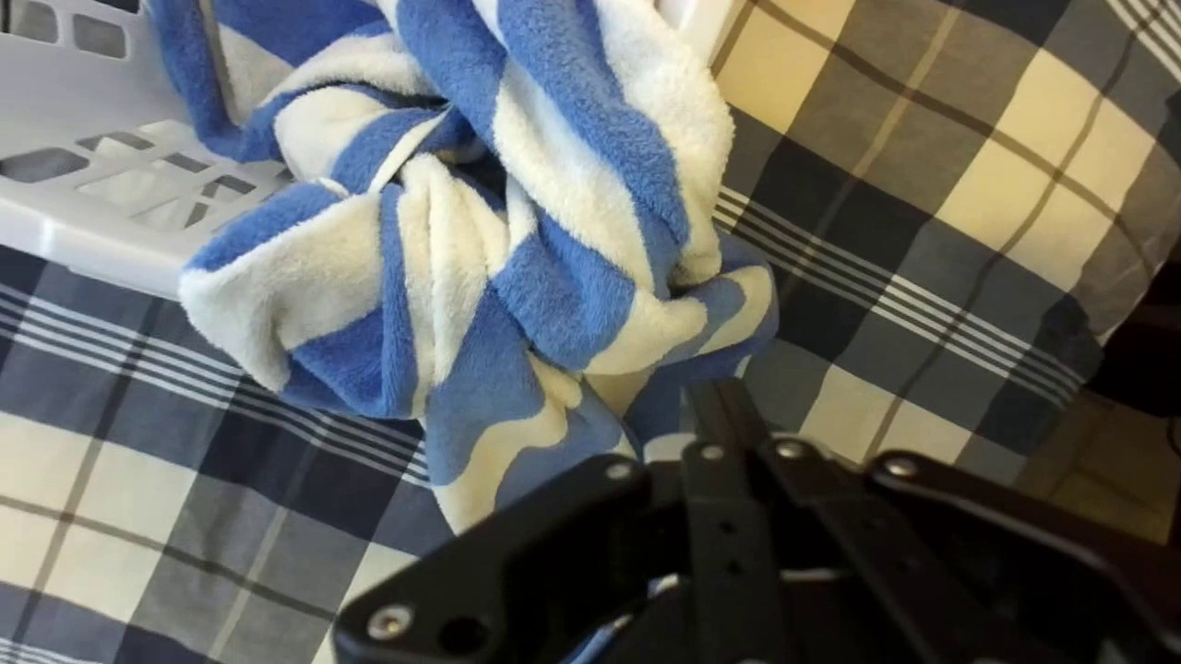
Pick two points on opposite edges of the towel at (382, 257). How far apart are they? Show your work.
Actual span ~ 24.8 cm
Edge pixels: (180, 277), (712, 226)
Span in pixels = sqrt((712 - 180)**2 + (277 - 226)**2) = 534 px
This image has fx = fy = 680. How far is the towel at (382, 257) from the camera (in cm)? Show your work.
Distance from the camera = focal length * actual span / span in pixels = 680 * 24.8 / 534 = 31.6 cm
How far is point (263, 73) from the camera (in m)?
0.495
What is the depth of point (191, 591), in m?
0.593
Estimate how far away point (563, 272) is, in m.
0.334
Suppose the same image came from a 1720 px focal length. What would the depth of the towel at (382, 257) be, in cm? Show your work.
Distance from the camera = focal length * actual span / span in pixels = 1720 * 24.8 / 534 = 79.9 cm
